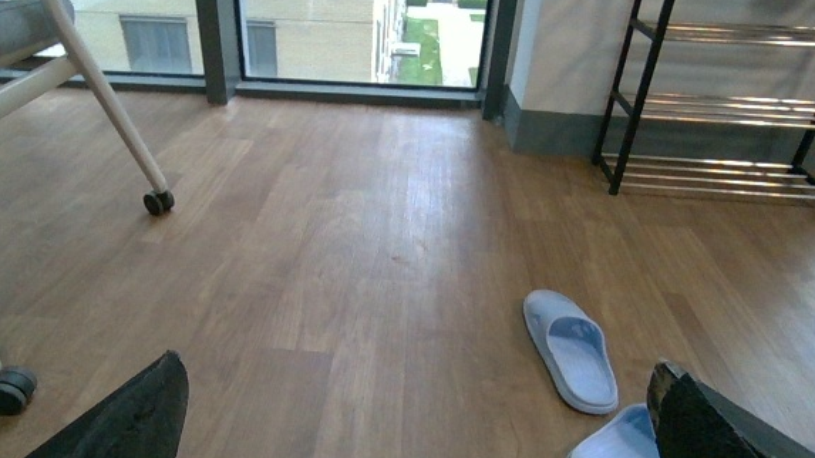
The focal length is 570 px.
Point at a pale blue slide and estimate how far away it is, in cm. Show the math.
Pixel: (569, 342)
Endpoints: (546, 364), (603, 336)
Size in the image = √((603 − 546)² + (364 − 336)²) = 64 px
True size ≈ 9.1 cm
Distance = focal length × true size ÷ size in the image = 570 × 9.1 ÷ 64 = 81.0 cm
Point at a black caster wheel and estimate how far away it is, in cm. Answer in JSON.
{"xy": [10, 391], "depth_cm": 69.7}
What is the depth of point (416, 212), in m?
1.174
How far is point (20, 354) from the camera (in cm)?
80.3
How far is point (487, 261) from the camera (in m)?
1.033
